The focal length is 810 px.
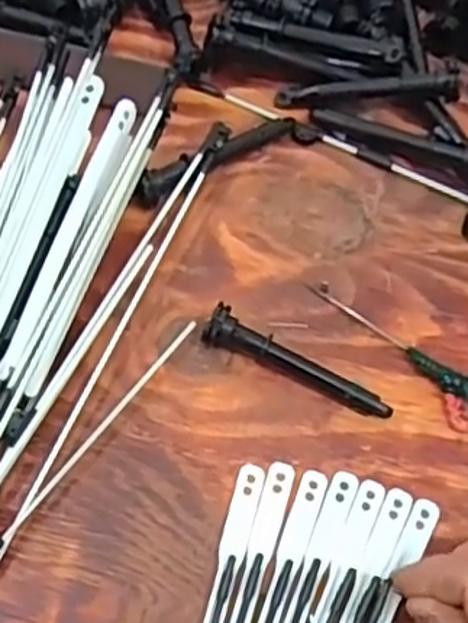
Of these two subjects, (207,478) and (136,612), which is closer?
(136,612)

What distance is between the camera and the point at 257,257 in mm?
426

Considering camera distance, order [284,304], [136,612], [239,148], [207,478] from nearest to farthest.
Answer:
[136,612], [207,478], [284,304], [239,148]

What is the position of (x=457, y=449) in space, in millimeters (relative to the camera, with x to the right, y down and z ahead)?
(104, 65, 384)

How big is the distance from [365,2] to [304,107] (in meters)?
0.072

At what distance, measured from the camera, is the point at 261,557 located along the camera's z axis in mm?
344

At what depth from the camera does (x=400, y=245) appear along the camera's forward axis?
43.7cm

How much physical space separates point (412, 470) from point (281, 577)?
0.267ft

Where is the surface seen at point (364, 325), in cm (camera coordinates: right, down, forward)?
(6.4, 0.8, 40.9)

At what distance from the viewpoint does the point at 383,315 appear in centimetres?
41.3

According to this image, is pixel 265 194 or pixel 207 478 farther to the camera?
pixel 265 194

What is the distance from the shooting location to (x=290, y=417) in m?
0.383

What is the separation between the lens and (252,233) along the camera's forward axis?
0.431m

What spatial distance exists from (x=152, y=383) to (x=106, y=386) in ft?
0.073

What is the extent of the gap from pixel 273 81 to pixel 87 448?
0.776 ft

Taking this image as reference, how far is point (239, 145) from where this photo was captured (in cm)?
45.2

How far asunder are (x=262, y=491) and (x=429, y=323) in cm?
12.3

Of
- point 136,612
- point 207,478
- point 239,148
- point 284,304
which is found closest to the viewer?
point 136,612

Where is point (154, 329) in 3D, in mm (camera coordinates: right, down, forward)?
(-39, 9, 399)

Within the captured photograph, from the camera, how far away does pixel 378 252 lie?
43.3cm

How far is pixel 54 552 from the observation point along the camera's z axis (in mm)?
343

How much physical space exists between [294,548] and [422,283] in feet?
0.510

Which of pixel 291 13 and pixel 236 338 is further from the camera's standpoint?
pixel 291 13
